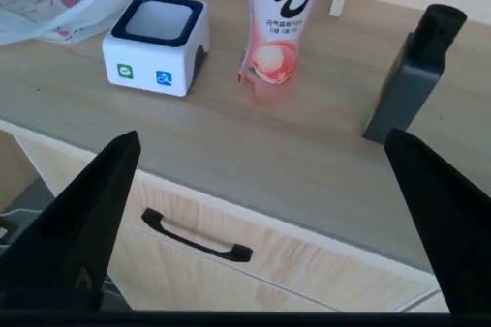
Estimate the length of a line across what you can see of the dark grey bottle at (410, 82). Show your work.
Real span: about 13.8 cm
Edges: (380, 143), (448, 6)
Span in pixels = sqrt((448 - 380)^2 + (143 - 6)^2) = 153 px
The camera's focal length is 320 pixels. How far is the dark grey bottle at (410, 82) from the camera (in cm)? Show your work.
Depth = focal length * real span / span in pixels = 320 * 13.8 / 153 = 28.9 cm
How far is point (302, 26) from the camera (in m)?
0.304
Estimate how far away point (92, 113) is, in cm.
35.1
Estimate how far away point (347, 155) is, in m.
0.332
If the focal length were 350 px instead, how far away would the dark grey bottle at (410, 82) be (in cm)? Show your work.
Depth = focal length * real span / span in pixels = 350 * 13.8 / 153 = 31.6 cm
